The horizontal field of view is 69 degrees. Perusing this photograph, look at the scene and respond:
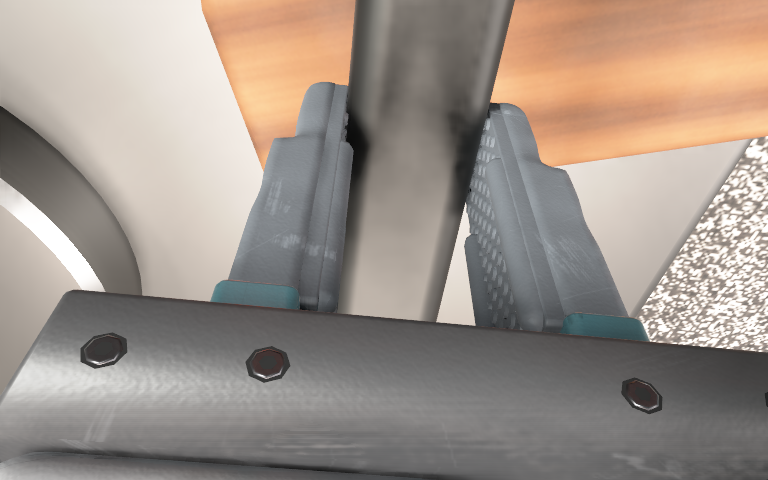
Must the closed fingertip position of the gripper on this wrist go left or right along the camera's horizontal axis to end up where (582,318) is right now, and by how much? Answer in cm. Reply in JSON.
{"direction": "right", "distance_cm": 2.3}

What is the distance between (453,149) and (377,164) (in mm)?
19

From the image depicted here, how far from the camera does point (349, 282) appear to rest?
0.162m

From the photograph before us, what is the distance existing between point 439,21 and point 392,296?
0.079m

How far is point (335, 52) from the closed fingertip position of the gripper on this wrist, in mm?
119

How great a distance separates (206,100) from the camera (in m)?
0.332

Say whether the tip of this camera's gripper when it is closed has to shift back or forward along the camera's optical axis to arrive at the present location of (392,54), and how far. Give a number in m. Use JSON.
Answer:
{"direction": "back", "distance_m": 0.029}

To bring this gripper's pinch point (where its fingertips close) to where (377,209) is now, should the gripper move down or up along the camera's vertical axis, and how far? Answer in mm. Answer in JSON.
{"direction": "down", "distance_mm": 19}

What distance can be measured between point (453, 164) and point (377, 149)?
0.77 inches

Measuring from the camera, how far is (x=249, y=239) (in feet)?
0.300

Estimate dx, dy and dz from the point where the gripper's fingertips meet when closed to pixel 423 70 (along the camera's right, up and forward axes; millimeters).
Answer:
(2, 11, -27)

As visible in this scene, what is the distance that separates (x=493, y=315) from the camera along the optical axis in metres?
0.114

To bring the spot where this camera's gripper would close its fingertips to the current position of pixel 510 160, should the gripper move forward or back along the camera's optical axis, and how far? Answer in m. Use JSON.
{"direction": "back", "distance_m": 0.029}

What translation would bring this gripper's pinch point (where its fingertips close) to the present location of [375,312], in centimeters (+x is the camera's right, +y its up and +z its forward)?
(-1.0, -4.9, 1.7)

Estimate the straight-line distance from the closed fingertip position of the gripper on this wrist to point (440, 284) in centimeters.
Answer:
4.4

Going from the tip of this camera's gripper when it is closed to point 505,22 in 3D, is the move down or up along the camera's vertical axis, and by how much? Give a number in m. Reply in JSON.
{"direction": "up", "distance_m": 0.020}

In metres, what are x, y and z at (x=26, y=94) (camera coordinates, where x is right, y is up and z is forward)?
(-0.212, 0.086, 0.330)

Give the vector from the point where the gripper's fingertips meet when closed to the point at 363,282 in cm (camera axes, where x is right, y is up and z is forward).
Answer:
(-1.3, -3.9, 1.0)

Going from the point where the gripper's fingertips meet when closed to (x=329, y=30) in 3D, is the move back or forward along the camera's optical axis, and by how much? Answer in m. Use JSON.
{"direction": "forward", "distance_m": 0.093}

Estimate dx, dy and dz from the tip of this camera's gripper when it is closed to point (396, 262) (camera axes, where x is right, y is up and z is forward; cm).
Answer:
(-0.3, -3.3, 0.6)
